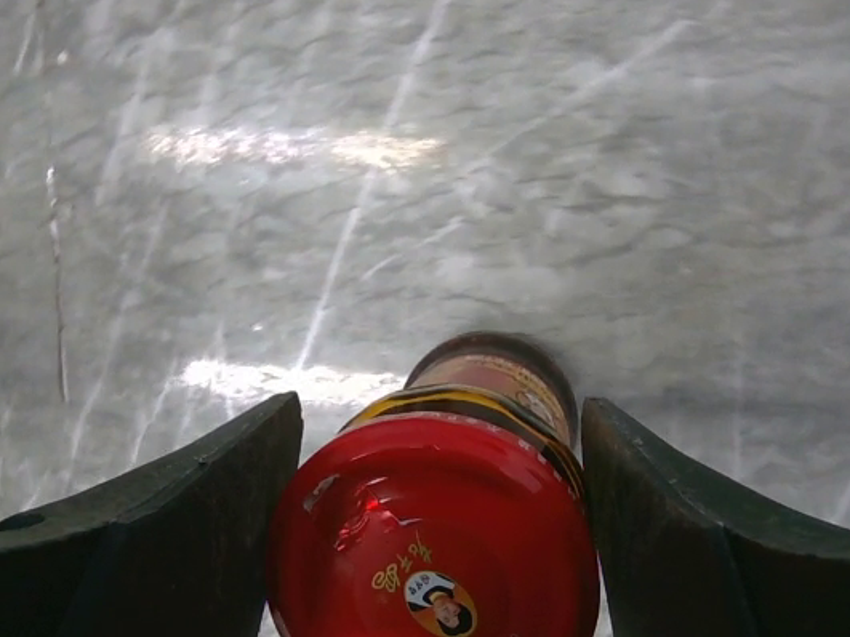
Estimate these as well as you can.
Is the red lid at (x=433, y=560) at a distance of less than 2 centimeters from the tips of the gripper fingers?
No
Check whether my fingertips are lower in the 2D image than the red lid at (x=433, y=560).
No
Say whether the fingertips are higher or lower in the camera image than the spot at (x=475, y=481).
Higher
